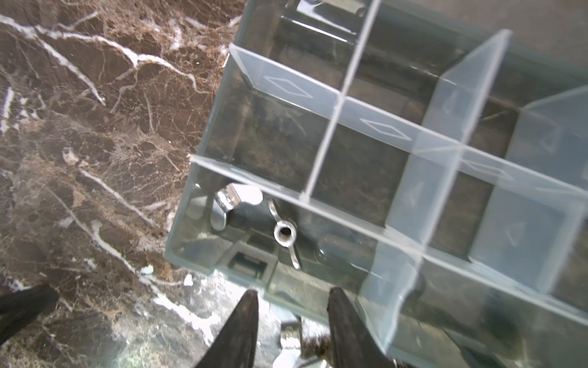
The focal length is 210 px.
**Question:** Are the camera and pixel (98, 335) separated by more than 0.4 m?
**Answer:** Nope.

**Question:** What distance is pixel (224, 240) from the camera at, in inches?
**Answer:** 7.1 in.

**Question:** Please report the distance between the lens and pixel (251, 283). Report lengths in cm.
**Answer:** 13.3 cm.

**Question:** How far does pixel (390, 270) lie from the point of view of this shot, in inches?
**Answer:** 5.6 in.

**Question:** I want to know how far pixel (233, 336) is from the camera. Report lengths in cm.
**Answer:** 6.6 cm.

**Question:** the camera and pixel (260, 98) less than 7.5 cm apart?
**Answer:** Nope.

